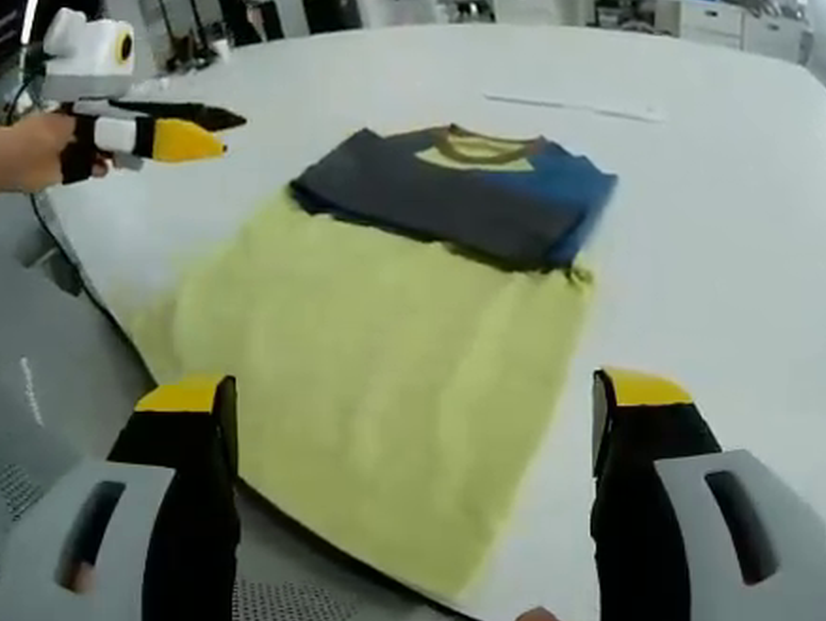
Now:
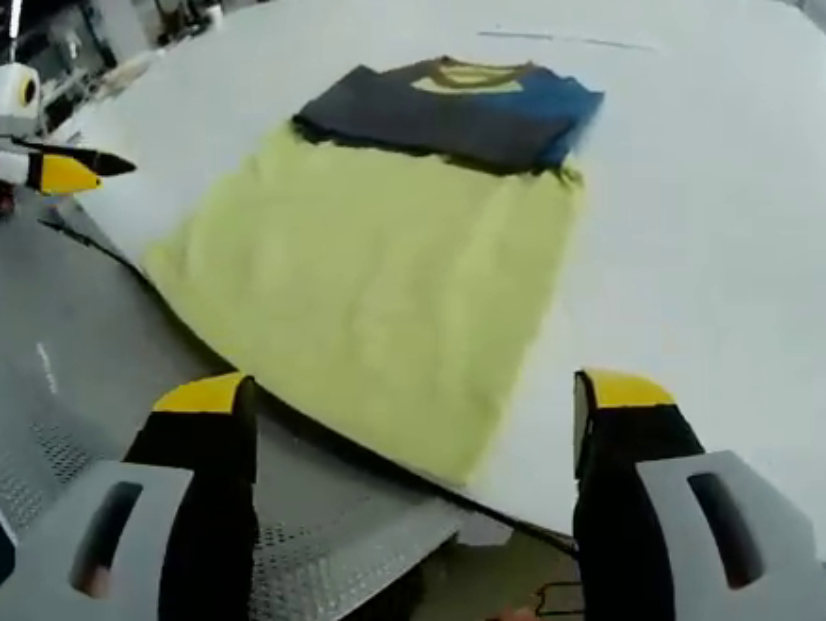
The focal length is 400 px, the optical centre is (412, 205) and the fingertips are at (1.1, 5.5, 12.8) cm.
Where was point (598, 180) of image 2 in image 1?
[609, 278]
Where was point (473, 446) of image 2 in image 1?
[466, 562]
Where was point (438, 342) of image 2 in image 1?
[435, 450]
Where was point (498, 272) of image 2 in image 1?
[502, 379]
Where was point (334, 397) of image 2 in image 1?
[325, 500]
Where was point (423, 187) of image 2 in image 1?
[425, 278]
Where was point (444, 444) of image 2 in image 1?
[435, 558]
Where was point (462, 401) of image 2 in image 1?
[457, 514]
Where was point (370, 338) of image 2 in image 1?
[364, 440]
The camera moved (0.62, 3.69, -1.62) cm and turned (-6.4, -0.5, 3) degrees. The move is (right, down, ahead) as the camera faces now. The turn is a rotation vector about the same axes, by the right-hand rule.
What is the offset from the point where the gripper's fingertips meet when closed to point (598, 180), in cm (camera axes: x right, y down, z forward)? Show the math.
Same point in image 1: (609, 278)
Lens distortion: too large to triangulate
Depth by eye ≈ 29.8 cm
Right of the camera ≈ 15.0 cm
Down from the camera ≈ -2.0 cm
From the fingertips = (right, down, depth) - fingertips = (15.0, -2.0, 29.8) - (1.1, 5.5, 12.8) = (13.9, -7.5, 17.0) cm
Between the fingers? no
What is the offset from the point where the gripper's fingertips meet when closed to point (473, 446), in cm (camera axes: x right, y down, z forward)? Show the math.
Same point in image 1: (466, 562)
Lens distortion: too large to triangulate
Depth by eye ≈ 17.2 cm
Right of the camera ≈ 3.0 cm
Down from the camera ≈ 12.0 cm
From the fingertips = (right, down, depth) - fingertips = (3.0, 12.0, 17.2) - (1.1, 5.5, 12.8) = (1.9, 6.5, 4.4) cm
Between the fingers? no
